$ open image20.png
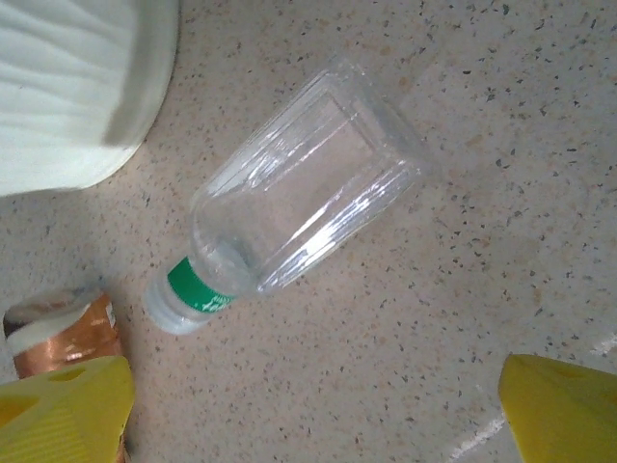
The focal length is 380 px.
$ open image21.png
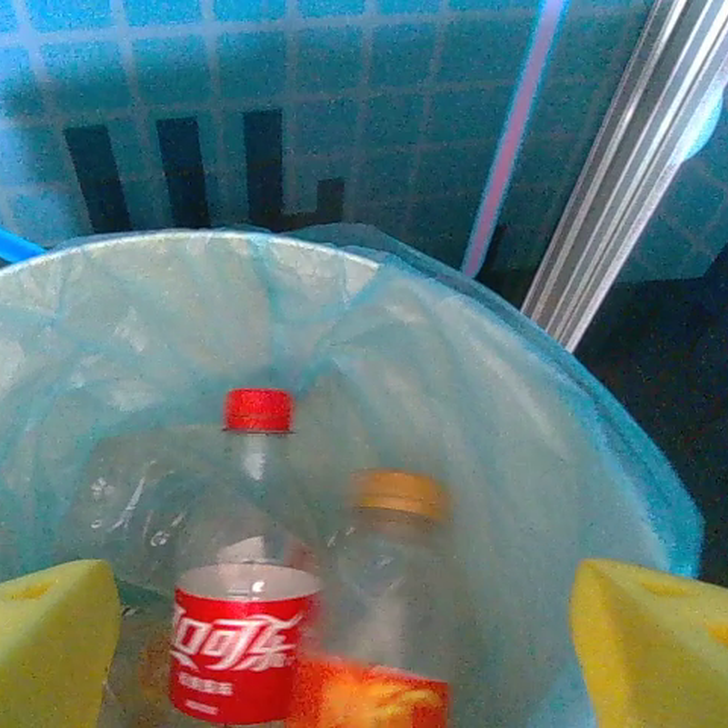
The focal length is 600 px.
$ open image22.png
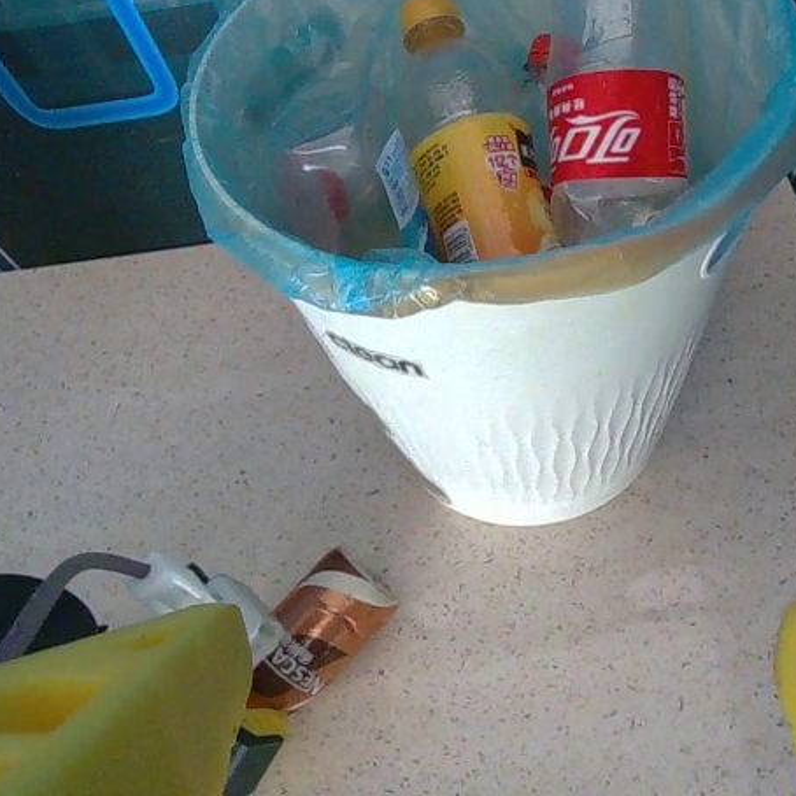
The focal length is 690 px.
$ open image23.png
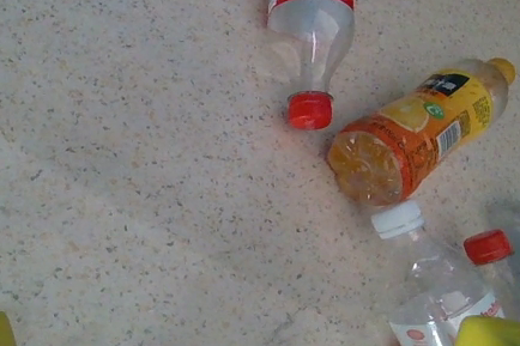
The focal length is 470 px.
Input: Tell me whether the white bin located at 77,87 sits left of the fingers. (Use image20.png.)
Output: Yes
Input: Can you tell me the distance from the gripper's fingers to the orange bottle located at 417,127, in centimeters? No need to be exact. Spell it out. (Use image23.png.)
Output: Twenty-six centimetres
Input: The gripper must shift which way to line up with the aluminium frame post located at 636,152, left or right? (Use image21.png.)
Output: Right
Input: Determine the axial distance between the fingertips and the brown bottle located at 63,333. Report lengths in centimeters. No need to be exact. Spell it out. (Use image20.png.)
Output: Ten centimetres
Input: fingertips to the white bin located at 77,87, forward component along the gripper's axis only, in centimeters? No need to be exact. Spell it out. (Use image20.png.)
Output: Twelve centimetres
